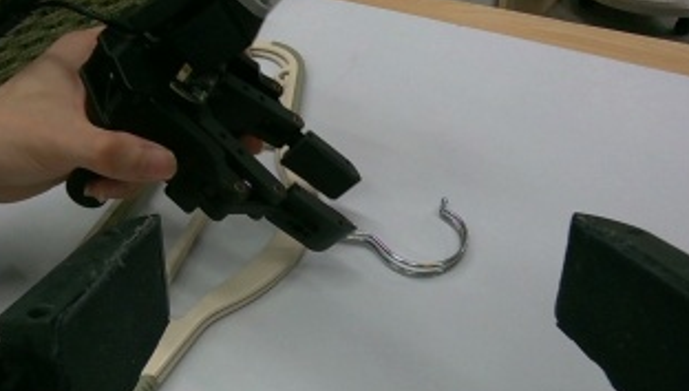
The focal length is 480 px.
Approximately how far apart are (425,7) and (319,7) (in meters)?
0.115

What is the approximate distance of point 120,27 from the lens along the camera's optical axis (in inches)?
7.68

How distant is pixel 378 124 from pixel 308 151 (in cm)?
9.6

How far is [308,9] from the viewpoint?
496 millimetres

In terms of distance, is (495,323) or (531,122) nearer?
(495,323)

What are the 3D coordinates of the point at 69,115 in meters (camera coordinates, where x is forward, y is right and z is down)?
(0.204, -0.121, -0.035)

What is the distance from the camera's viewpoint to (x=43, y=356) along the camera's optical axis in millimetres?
59

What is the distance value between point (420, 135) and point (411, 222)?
8.1 cm

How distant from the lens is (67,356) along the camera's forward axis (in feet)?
0.201

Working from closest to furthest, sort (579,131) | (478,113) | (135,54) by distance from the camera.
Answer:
(135,54), (579,131), (478,113)

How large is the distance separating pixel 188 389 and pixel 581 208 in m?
0.225

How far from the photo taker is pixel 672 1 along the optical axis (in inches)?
60.81

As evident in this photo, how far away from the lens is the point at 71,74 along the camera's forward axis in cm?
21.3

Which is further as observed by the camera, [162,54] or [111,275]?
[162,54]

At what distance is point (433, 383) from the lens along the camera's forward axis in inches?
8.02

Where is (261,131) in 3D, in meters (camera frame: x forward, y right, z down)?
(0.257, -0.045, -0.034)

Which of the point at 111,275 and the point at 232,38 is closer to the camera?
the point at 111,275

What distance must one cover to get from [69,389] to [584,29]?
510 mm

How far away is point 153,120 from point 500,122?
23.2 centimetres

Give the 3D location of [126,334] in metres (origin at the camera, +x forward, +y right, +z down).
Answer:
(0.077, -0.036, 0.023)

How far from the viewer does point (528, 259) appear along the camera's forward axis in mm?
249

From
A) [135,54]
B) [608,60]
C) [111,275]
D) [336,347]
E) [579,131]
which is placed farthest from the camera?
[608,60]

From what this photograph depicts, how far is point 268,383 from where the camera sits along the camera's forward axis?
20.7cm
